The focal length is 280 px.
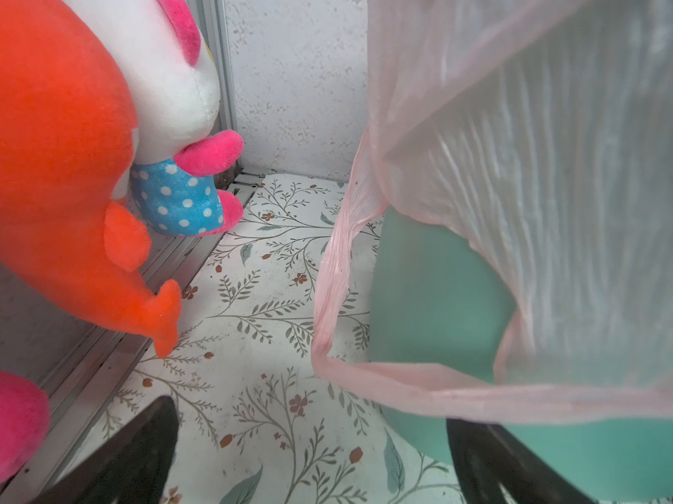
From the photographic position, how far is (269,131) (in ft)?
1.448

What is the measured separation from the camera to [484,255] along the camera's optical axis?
80 millimetres

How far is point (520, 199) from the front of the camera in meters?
0.066

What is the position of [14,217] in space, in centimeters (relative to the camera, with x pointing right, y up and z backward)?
(-15.5, 1.6, -12.6)

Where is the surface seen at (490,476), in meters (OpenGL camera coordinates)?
(0.041, -0.056, -0.079)

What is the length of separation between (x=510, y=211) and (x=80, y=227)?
20.3 cm

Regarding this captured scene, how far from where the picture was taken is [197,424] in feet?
0.623

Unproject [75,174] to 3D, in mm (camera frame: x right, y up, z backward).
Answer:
(-129, 36, -131)

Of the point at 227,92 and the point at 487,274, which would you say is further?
the point at 227,92

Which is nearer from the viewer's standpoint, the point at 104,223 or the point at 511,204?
the point at 511,204

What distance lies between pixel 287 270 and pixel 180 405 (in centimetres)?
14.5

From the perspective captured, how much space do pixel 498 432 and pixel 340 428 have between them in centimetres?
14.3

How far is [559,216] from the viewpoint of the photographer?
6.4 centimetres

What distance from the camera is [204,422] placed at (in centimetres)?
19.1

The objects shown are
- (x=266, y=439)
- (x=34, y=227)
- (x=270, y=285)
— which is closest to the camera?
(x=34, y=227)

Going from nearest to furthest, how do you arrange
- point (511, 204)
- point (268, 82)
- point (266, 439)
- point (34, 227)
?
1. point (511, 204)
2. point (34, 227)
3. point (266, 439)
4. point (268, 82)

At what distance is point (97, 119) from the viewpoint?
12.8 centimetres

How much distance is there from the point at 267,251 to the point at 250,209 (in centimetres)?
7.9

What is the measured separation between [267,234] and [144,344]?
6.38 inches

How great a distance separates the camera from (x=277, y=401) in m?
0.204

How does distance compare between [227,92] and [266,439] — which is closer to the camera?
[266,439]

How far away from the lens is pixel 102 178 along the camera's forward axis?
0.143m

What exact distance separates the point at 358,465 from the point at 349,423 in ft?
0.076
